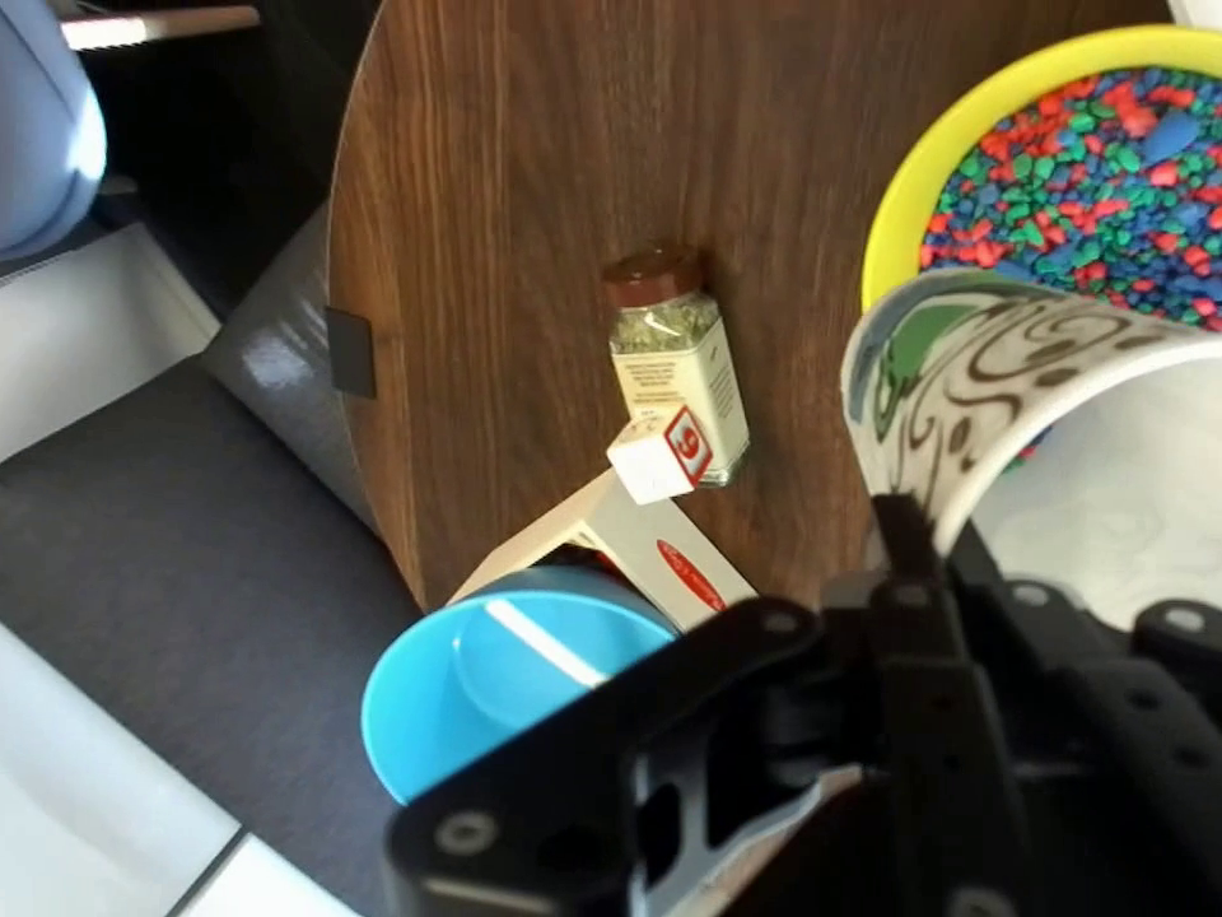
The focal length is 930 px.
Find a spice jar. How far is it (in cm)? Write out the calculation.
Location: (667, 335)
Endpoints: (620, 382), (729, 355)
Size in the image = sqrt((729 - 620)**2 + (382 - 355)**2) = 112 px
True size ~ 5.2 cm
Depth = focal length * true size / size in the image = 930 * 5.2 / 112 = 43.2 cm
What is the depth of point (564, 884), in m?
0.09
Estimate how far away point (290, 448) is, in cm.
148.8
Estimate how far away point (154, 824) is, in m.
1.49
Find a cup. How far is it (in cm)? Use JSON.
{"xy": [1216, 485], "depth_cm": 20.0}
